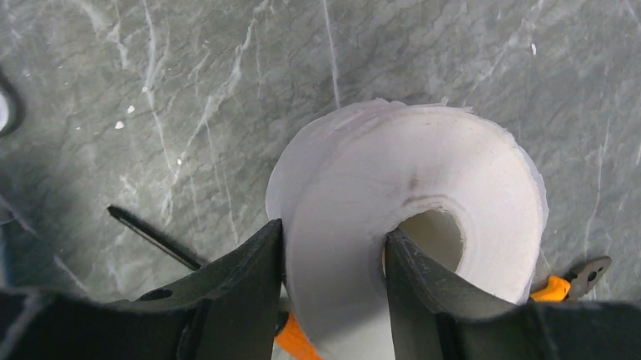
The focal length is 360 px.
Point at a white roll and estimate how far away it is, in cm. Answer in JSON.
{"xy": [388, 161], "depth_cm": 12.7}
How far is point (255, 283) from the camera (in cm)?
9.6
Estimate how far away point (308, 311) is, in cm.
13.3
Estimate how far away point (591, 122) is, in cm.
29.6
